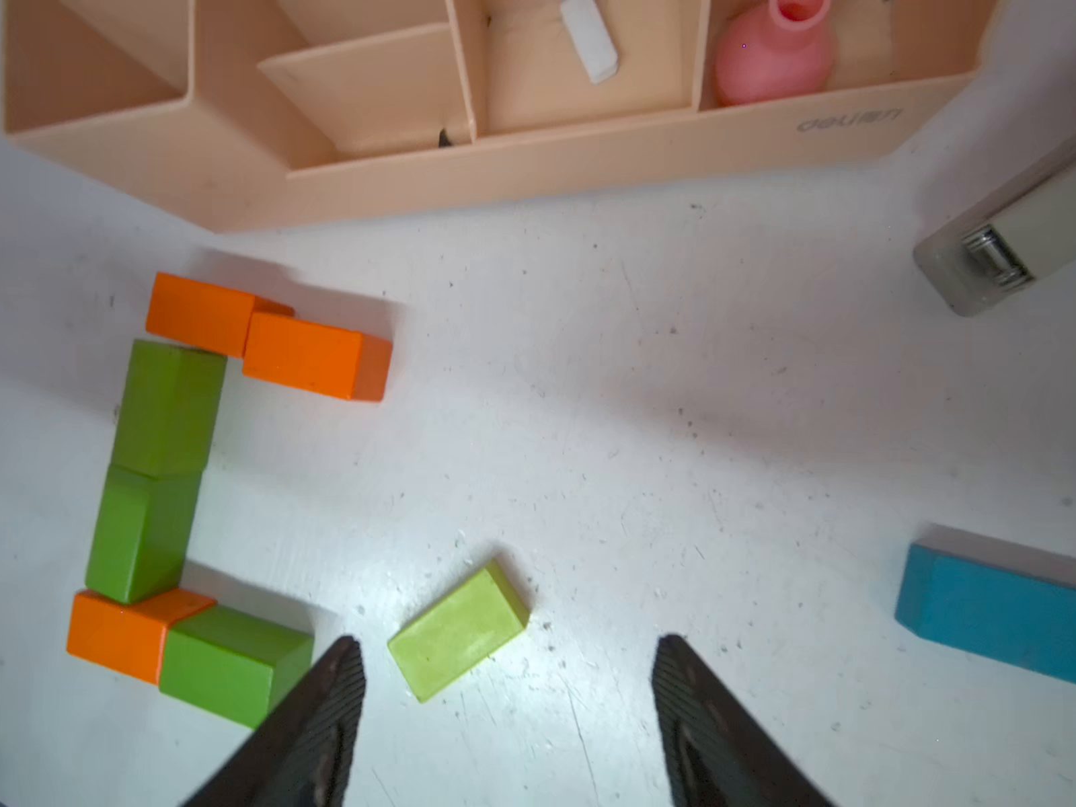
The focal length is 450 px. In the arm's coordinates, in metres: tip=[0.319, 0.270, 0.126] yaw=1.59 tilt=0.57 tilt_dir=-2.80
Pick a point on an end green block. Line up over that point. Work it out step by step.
End green block: at (173, 376)
Spot straight below the gripper: (567, 541)
Gap right in the image ≈ -0.190 m
Gap up in the image ≈ 0.071 m
Image right, in the arm's axes = (cos(yaw), sin(yaw)) = (cos(1.59), sin(1.59)) = (-0.019, 1.000)
Image up, in the arm's axes = (-sin(yaw), cos(yaw)) = (-1.000, -0.019)
Move = gap right × image right + gap up × image up = -0.190 × (-0.019, 1.000) + 0.071 × (-1.000, -0.019) = (-0.067, -0.191) m
Goal = tip + move = (0.319, 0.270) + (-0.067, -0.191) = (0.252, 0.079) m
Distance to move = √((-0.067)² + (-0.191)²) = 0.202 m
Lined up before the move (within 0.02 m)? 0.202 ≥ 0.02, so no
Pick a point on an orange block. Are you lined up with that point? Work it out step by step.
Orange block: at (200, 315)
Spot straight below the gripper: (567, 541)
Gap right in the image ≈ -0.173 m
Gap up in the image ≈ 0.098 m
Image right, in the arm's axes = (cos(yaw), sin(yaw)) = (cos(1.59), sin(1.59)) = (-0.019, 1.000)
Image up, in the arm's axes = (-sin(yaw), cos(yaw)) = (-1.000, -0.019)
Move = gap right × image right + gap up × image up = -0.173 × (-0.019, 1.000) + 0.098 × (-1.000, -0.019) = (-0.095, -0.175) m
Goal = tip + move = (0.319, 0.270) + (-0.095, -0.175) = (0.224, 0.095) m
Distance to move = √((-0.095)² + (-0.175)²) = 0.199 m
Lined up (within 0.02 m)? 0.199 ≥ 0.02, so no
